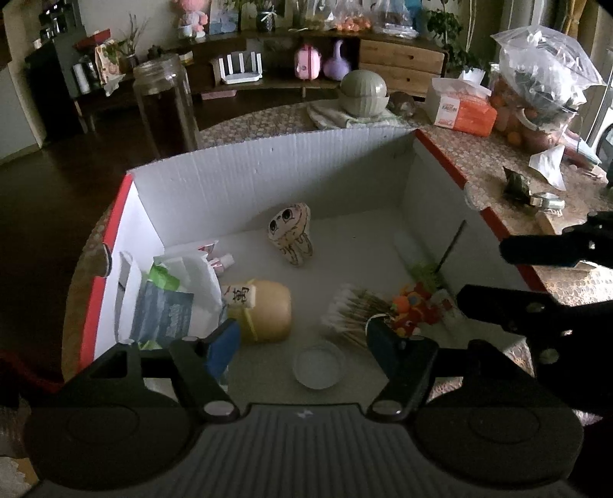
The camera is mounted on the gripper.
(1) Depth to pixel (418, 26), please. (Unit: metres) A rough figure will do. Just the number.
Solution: 1.26
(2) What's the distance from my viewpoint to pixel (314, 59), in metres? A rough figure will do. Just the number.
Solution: 1.35
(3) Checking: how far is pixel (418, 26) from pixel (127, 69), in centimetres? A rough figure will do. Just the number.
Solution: 202
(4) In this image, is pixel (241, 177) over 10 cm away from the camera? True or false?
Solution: true
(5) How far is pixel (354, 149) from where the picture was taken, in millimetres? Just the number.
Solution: 254
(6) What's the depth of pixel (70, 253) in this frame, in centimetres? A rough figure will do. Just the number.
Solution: 98
